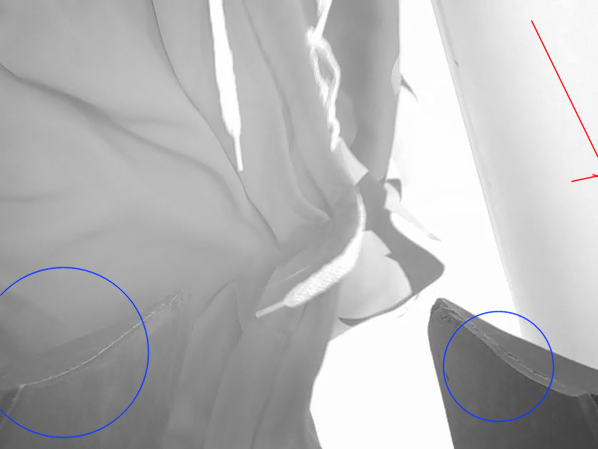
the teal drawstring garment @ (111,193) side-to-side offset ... left 0.07 m
